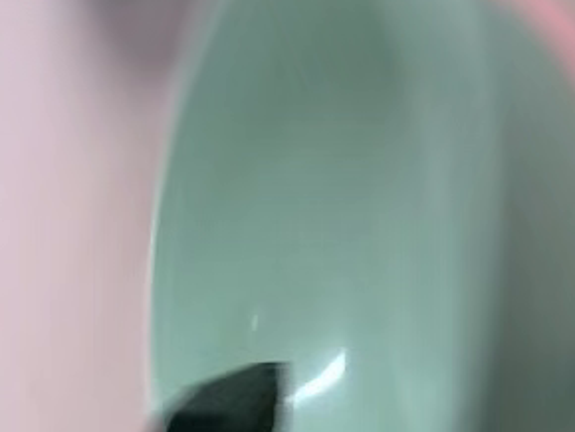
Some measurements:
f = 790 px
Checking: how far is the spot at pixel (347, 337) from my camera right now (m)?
around 0.181 metres

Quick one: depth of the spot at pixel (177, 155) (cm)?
around 19.2 centimetres

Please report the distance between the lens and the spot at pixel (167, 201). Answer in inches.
around 7.8 inches

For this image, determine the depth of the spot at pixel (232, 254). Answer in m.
around 0.192 metres

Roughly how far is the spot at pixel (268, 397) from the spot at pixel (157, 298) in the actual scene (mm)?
around 121 millimetres

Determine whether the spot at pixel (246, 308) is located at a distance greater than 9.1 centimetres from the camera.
yes

